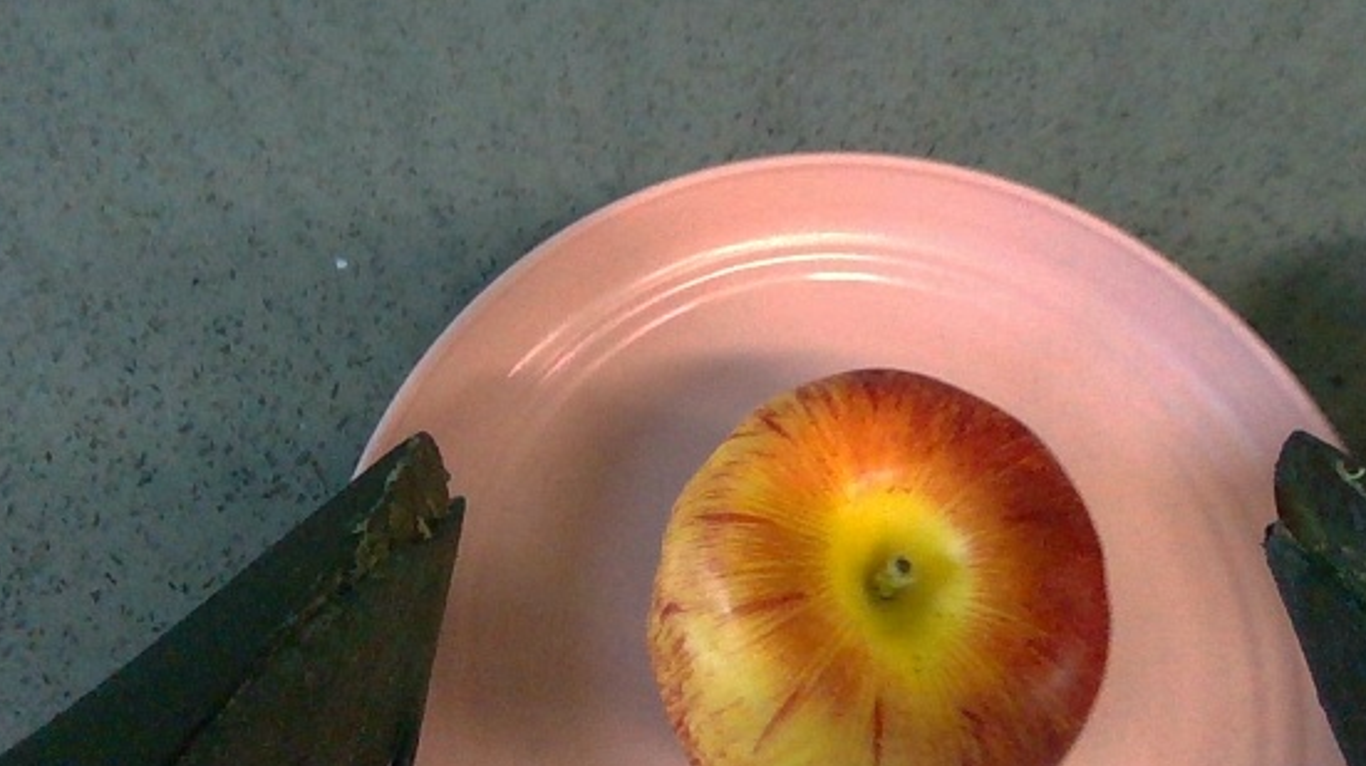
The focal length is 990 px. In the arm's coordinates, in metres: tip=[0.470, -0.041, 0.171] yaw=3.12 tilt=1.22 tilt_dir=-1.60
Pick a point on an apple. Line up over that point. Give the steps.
Apple: at (883, 616)
Where the gripper would land: (808, 589)
Gap right in the image ≈ 0.010 m
Gap up in the image ≈ -0.003 m
Image right, in the arm's axes = (cos(yaw), sin(yaw)) = (cos(3.12), sin(3.12)) = (-1.000, 0.022)
Image up, in the arm's axes = (-sin(yaw), cos(yaw)) = (-0.022, -1.000)
Move = gap right × image right + gap up × image up = 0.010 × (-1.000, 0.022) + (-0.003) × (-0.022, -1.000) = (-0.010, 0.003) m
Goal = tip + move = (0.470, -0.041) + (-0.010, 0.003) = (0.460, -0.038) m
Length of the move = √((-0.010)² + 0.003²) = 0.010 m
Lined up to begin with (within 0.02 m)? 0.010 < 0.02, so yes
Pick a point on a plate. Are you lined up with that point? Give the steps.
Plate: at (586, 385)
Where the gripper would land: (808, 589)
Gap right in the image ≈ -0.041 m
Gap up in the image ≈ 0.063 m
Image right, in the arm's axes = (cos(yaw), sin(yaw)) = (cos(3.12), sin(3.12)) = (-1.000, 0.022)
Image up, in the arm's axes = (-sin(yaw), cos(yaw)) = (-0.022, -1.000)
Move = gap right × image right + gap up × image up = -0.041 × (-1.000, 0.022) + 0.063 × (-0.022, -1.000) = (0.040, -0.064) m
Goal = tip + move = (0.470, -0.041) + (0.040, -0.064) = (0.510, -0.105) m
Length of the move = √(0.040² + (-0.064)²) = 0.075 m
Lined up (within 0.02 m)? 0.075 ≥ 0.02, so no
